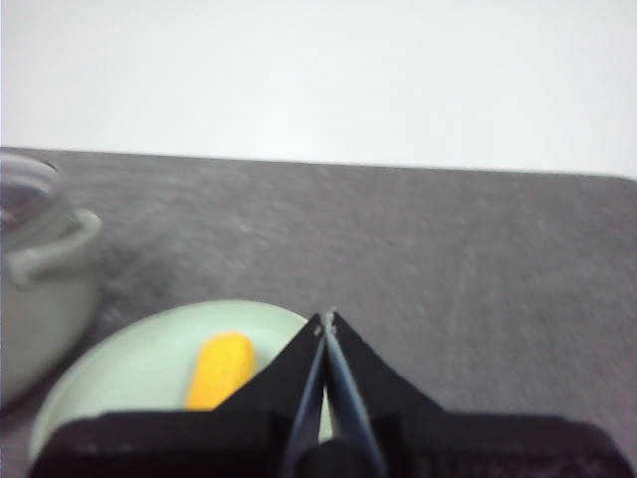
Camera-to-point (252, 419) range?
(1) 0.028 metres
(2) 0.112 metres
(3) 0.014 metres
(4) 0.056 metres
(4)

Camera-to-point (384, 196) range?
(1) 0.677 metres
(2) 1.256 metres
(1)

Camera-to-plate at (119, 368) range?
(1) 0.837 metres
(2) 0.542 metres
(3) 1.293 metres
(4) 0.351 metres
(4)

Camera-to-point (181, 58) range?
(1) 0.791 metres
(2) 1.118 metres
(1)

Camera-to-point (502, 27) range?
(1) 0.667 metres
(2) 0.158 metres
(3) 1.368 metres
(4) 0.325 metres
(1)

